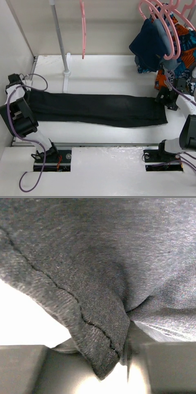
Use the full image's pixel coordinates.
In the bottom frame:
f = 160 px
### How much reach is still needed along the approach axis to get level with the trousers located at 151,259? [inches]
0.3 inches ahead.

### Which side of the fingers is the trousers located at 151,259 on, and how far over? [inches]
Around 1.1 inches to the right.

